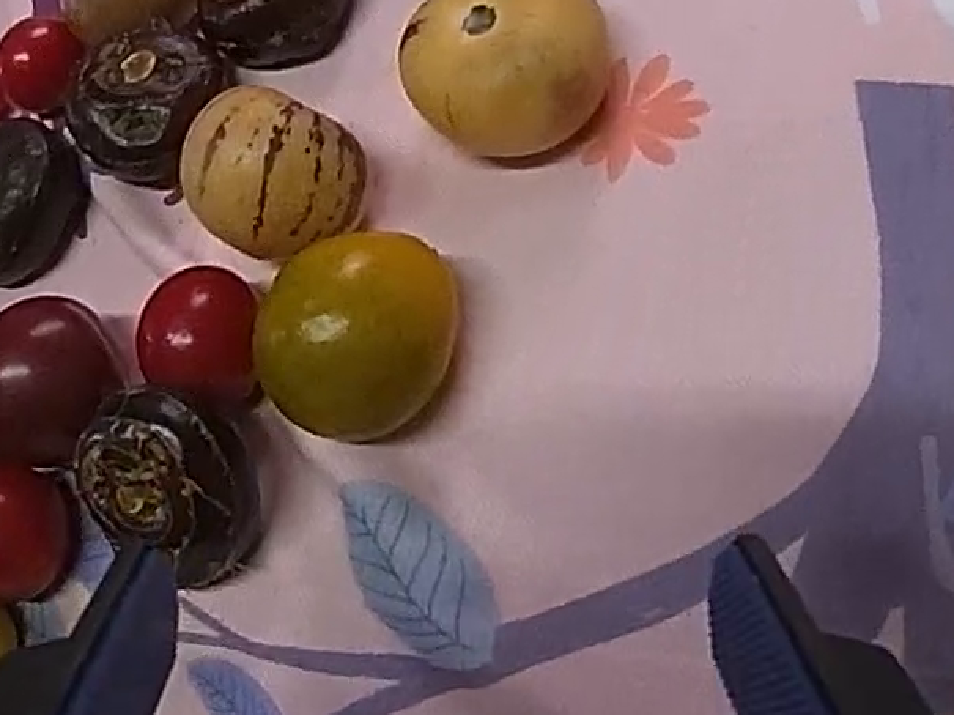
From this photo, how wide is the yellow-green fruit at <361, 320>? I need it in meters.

about 0.039m

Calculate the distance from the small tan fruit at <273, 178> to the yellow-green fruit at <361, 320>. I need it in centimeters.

about 3.8cm

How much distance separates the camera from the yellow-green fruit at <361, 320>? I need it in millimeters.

about 178mm

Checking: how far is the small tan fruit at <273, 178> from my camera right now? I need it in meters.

about 0.194m

